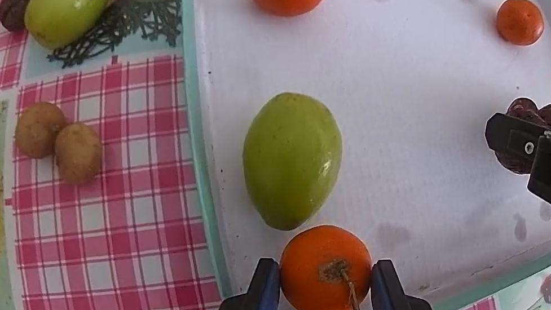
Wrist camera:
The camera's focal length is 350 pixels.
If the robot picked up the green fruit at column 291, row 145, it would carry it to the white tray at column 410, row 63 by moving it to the right in the frame.
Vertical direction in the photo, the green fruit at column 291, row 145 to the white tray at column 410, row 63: up.
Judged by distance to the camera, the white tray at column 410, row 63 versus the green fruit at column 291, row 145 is farther.
